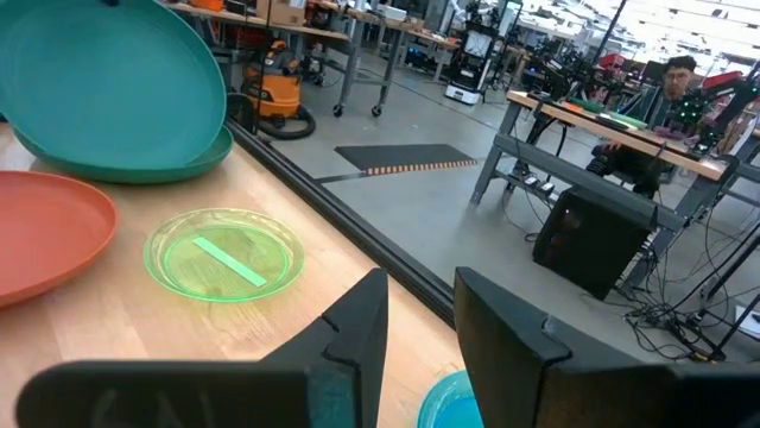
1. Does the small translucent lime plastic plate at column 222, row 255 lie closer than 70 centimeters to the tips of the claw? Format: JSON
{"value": true}
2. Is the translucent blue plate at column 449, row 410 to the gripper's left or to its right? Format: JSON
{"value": "right"}
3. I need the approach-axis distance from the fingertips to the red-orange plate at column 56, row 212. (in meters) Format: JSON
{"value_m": 0.263}
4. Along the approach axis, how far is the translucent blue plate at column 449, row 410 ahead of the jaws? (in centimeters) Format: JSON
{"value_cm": 14.2}
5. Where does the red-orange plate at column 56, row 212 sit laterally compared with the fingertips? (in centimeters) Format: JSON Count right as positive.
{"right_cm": -33.9}
